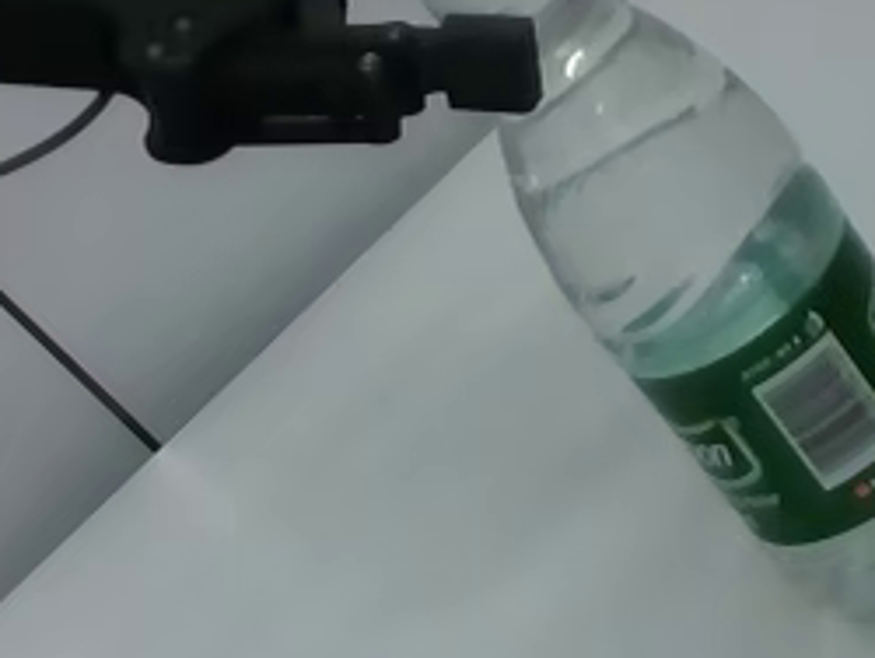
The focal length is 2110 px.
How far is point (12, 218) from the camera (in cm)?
82.6
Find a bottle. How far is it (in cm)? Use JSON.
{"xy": [712, 260], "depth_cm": 42.5}
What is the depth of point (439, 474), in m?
0.69
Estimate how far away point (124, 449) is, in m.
0.87
